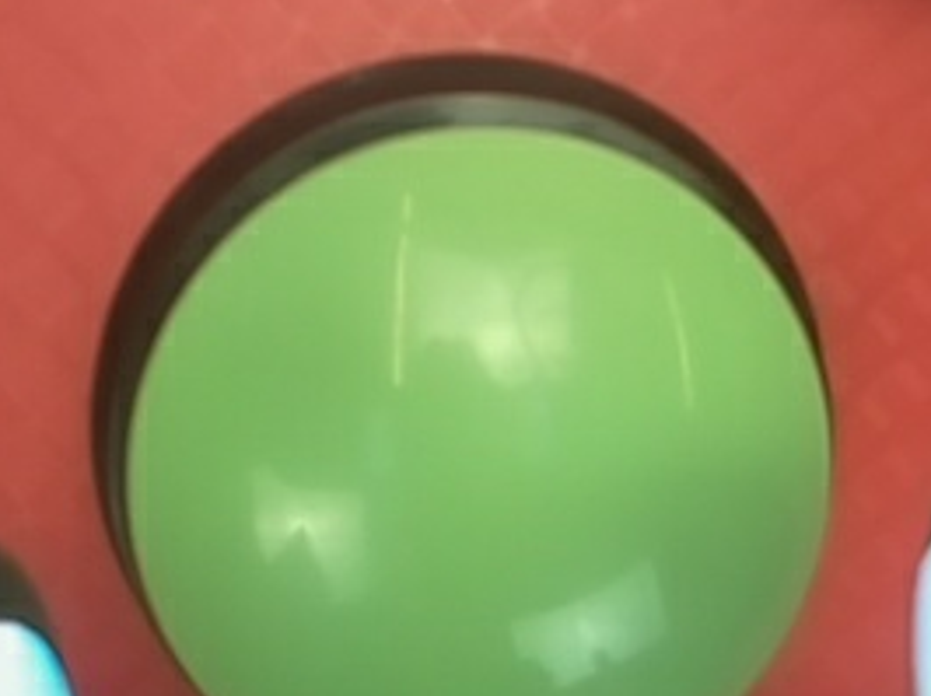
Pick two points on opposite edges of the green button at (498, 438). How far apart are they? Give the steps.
Physical size ≈ 7.6 cm
Edges: (96, 438), (831, 438)
Size in the image = 831 − 96 = 735 px
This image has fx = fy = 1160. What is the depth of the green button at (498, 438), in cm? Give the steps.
Depth = focal length × physical size / size in the image = 1160 × 7.6 / 735 = 12.0 cm
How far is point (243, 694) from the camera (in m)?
0.11
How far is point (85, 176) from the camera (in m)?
0.14
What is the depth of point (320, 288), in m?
0.11
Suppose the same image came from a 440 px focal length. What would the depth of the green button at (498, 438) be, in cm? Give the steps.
Depth = focal length × physical size / size in the image = 440 × 7.6 / 735 = 4.5 cm
